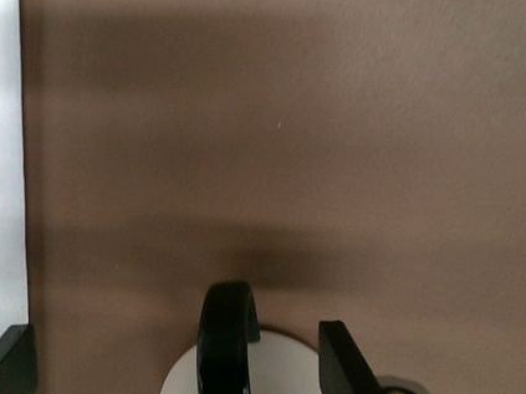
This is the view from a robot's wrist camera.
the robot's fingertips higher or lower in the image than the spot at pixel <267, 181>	Lower
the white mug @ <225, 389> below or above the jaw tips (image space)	Below
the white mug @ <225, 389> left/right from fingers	Right by 1.5 cm
